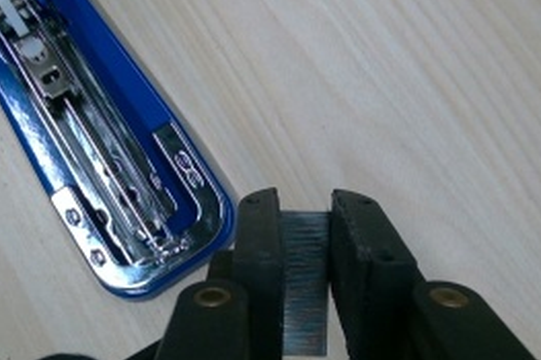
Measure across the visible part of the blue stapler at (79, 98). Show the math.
Real size ≈ 5.2 cm
Edge pixels: (20, 139), (134, 62)
Size in the image = √((134 − 20)² + (139 − 62)²) = 138 px
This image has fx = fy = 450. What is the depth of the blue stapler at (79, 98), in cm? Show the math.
Distance from the camera = focal length × real size ÷ size in the image = 450 × 5.2 ÷ 138 = 17.0 cm
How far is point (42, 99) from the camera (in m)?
0.151
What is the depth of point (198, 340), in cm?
6.1
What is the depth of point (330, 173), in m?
0.180
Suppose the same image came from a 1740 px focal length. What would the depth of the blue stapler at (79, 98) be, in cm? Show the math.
Distance from the camera = focal length × real size ÷ size in the image = 1740 × 5.2 ÷ 138 = 65.6 cm
